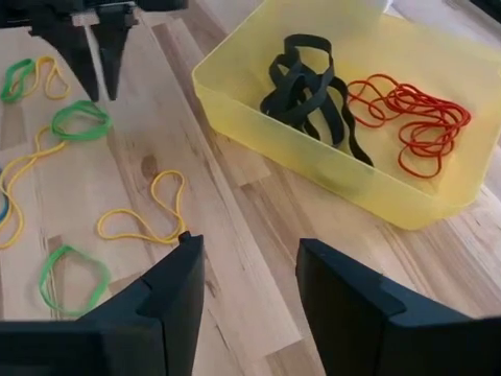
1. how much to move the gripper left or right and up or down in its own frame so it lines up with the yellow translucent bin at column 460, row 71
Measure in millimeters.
Move 242 mm right and 46 mm up.
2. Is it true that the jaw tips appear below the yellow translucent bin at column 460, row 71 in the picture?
Yes.
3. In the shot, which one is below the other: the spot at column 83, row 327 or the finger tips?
The spot at column 83, row 327 appears below the finger tips in the shot.
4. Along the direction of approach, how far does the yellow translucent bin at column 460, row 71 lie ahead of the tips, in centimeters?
Around 28.4 cm to go.
